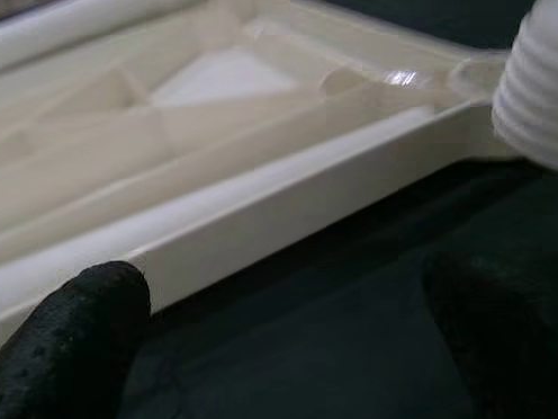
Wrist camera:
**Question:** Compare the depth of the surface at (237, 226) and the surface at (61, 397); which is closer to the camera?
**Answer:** the surface at (61, 397)

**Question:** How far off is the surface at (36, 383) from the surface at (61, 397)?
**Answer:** about 0.2 inches

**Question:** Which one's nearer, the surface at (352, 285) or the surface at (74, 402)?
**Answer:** the surface at (74, 402)

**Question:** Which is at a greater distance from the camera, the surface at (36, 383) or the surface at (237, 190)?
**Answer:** the surface at (237, 190)

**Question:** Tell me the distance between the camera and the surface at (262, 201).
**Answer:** about 6.3 inches

